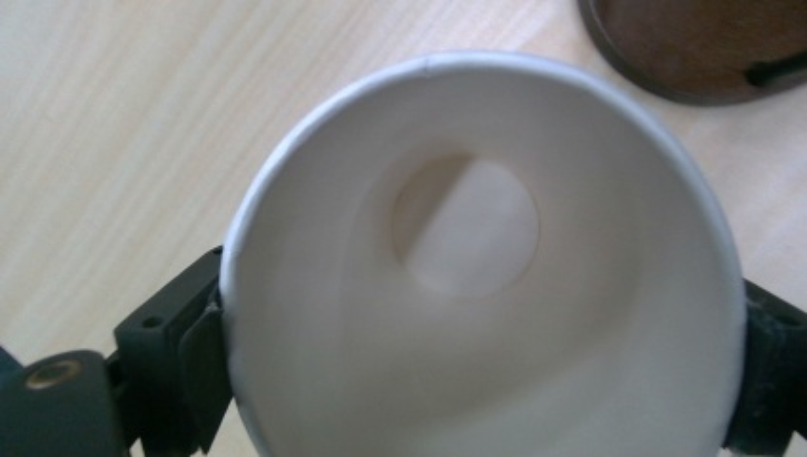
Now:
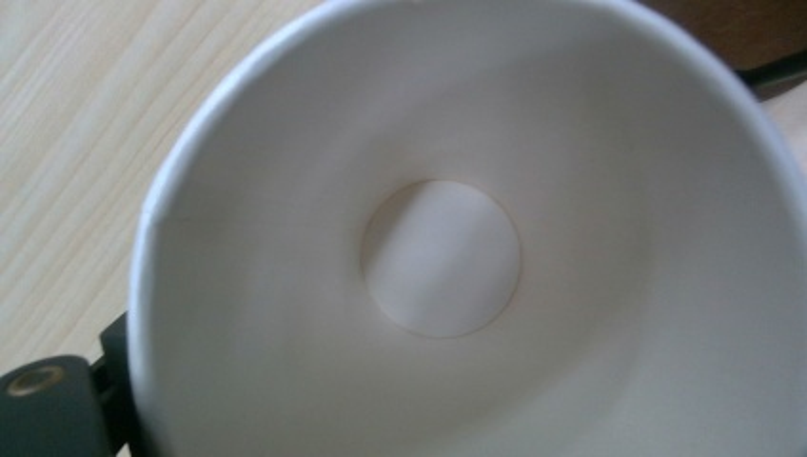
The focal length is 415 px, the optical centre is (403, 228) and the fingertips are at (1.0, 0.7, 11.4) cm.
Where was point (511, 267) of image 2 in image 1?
[530, 240]
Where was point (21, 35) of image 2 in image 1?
[113, 30]
